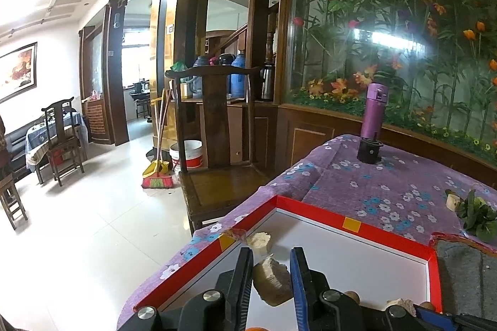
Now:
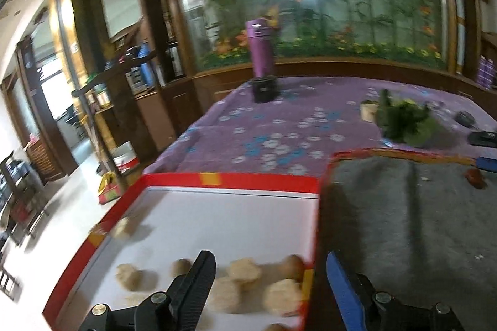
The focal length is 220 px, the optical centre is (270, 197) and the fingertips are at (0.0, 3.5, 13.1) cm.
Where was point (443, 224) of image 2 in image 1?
[495, 301]
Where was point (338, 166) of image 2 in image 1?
[437, 243]
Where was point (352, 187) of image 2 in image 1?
[449, 263]
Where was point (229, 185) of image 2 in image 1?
[365, 235]
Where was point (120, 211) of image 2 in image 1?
[251, 222]
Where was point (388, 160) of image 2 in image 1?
[468, 247]
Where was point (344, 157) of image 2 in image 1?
[441, 237]
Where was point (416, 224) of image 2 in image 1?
[482, 298]
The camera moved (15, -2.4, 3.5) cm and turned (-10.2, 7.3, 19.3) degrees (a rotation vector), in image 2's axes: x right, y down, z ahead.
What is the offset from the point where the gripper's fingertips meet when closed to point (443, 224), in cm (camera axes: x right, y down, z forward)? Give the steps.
Match in image 1: (495, 301)
Lens distortion: too large to triangulate
Depth ≈ 18.5 cm
Right of the camera ≈ 19.0 cm
Down from the camera ≈ 3.0 cm
From the fingertips = (right, down, depth) - fingertips = (19.0, 3.0, 18.5) - (0.0, 3.5, 13.1) = (19.0, -0.5, 5.4) cm
Would the fingertips close on that exact spot? no
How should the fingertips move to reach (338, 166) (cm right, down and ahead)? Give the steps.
Match in image 1: (437, 243)
Lens distortion: too large to triangulate
Depth ≈ 27.1 cm
Right of the camera ≈ 8.8 cm
Down from the camera ≈ -4.0 cm
From the fingertips = (right, down, depth) - fingertips = (8.8, -4.0, 27.1) - (0.0, 3.5, 13.1) = (8.8, -7.5, 14.0) cm
Would the fingertips close on that exact spot? no
